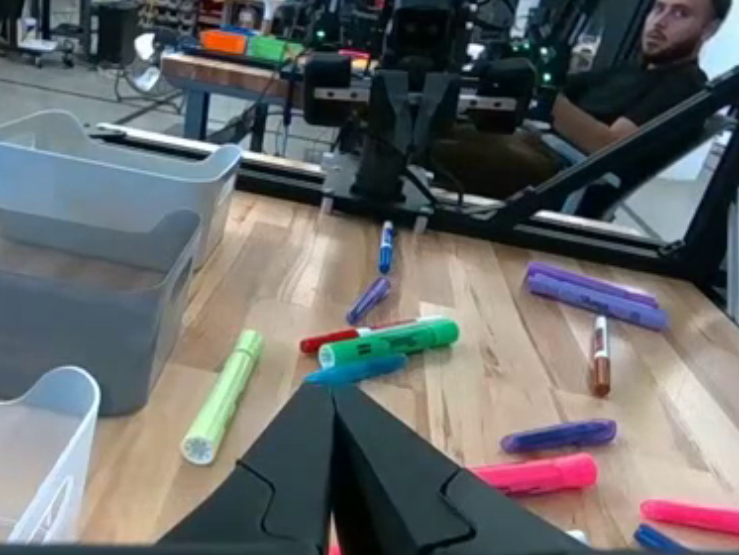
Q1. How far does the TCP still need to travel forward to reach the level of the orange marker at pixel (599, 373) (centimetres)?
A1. Something like 32.5 centimetres.

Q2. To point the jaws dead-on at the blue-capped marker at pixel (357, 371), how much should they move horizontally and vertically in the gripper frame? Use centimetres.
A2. Move the gripper 3.9 centimetres right and 12.6 centimetres down.

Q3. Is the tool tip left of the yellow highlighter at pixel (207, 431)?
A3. no

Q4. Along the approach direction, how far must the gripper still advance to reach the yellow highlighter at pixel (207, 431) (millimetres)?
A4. About 188 millimetres, forward only.

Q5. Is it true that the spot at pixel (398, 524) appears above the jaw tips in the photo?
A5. No.

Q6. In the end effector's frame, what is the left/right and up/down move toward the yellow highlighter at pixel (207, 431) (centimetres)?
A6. To line the gripper up with the yellow highlighter at pixel (207, 431) in its own frame, it should move 4.8 centimetres left and 11.4 centimetres down.

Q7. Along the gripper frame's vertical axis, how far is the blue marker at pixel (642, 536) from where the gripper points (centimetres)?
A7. The TCP, moving up or down in the gripper frame to center on the blue marker at pixel (642, 536), needs to go 16.6 centimetres down.

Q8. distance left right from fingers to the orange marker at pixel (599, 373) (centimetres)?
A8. About 22.0 centimetres right.

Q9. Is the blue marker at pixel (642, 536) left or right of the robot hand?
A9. The answer is right.

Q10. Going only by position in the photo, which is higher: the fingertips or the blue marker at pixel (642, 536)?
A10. In the photo, the fingertips appear higher than the blue marker at pixel (642, 536).

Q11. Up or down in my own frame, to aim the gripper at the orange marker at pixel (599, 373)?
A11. For pointing at the orange marker at pixel (599, 373), the required vertical shift in gripper coordinates is down.

